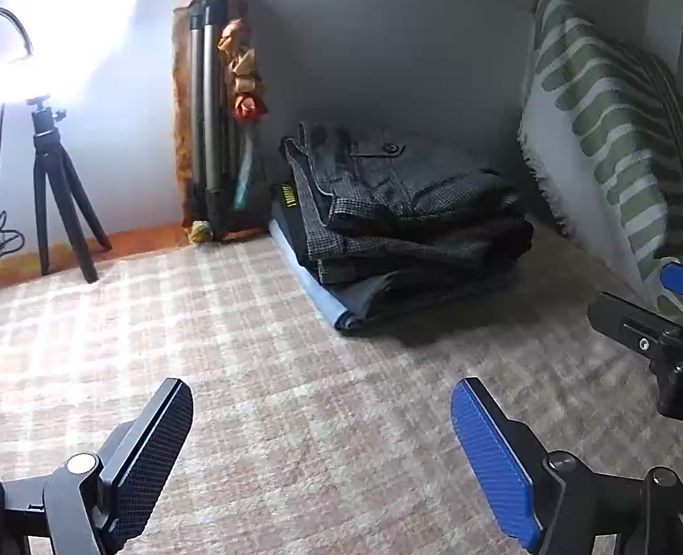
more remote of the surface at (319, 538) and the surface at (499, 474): the surface at (319, 538)
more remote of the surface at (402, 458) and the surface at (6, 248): the surface at (6, 248)
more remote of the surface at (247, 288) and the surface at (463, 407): the surface at (247, 288)
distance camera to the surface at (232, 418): 0.252 metres
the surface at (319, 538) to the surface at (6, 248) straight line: 0.448 metres
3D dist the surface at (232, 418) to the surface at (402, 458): 0.119 metres
